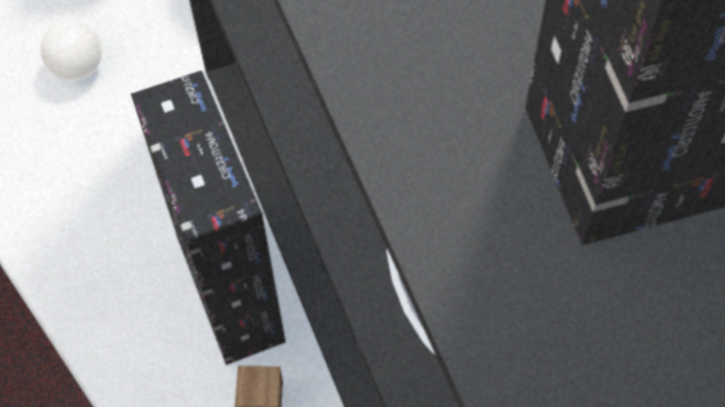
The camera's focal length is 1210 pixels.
Input: Can you measure the ball at (70, 50) to the block at (259, 393)? Tell me briefly.
Output: approx 0.280 meters
Input: What's the depth of the ball at (70, 50) in this frame? Tell me briefly.
Output: Maybe 0.837 meters.
Input: is the box at (212, 213) more distant from the lens than pixel (711, 234)
Yes or no?
Output: yes
Input: Depth-wise, pixel (259, 370) or pixel (635, 241): which comes first? Answer in a sentence.
Output: Pixel (635, 241) is in front.
Input: camera to the block at (259, 393) distance pls
Tell me briefly.
Output: 0.728 meters.
Input: I'd like the distance from the camera to pixel (248, 78). Tell me briefly.
Output: Looks like 0.652 meters.
